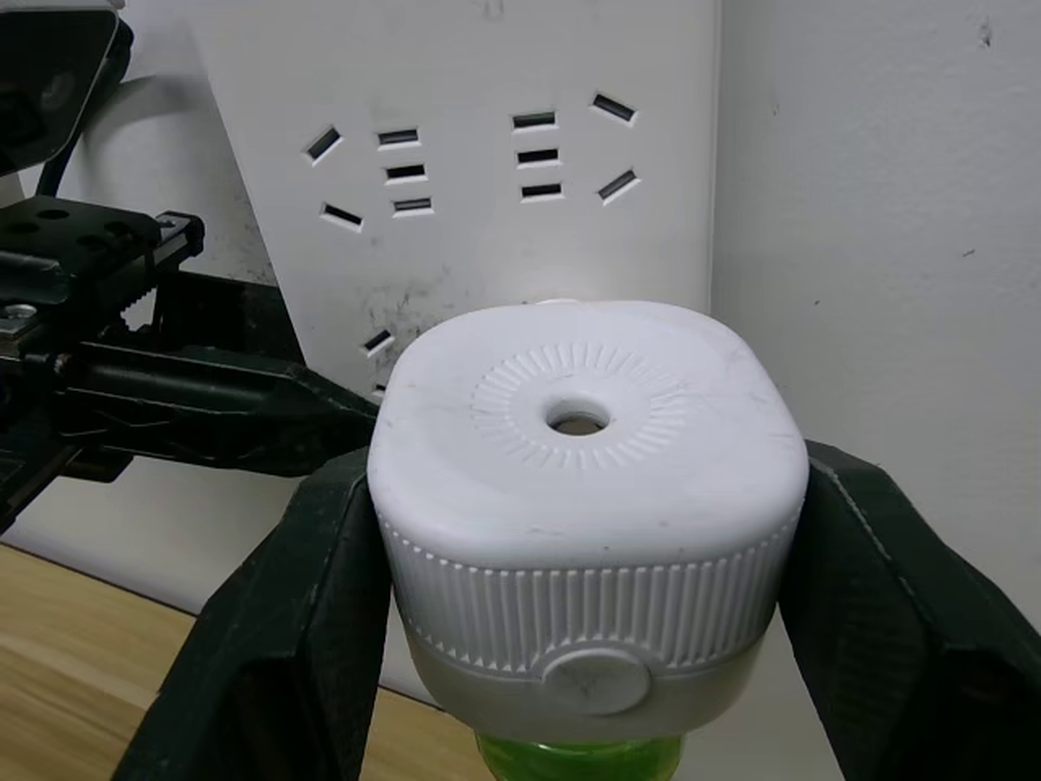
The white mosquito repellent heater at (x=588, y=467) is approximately 5 centimetres in width.
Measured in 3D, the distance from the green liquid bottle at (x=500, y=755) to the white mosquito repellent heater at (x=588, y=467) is 5 centimetres.
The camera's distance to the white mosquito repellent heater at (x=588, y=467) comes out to 8 centimetres.
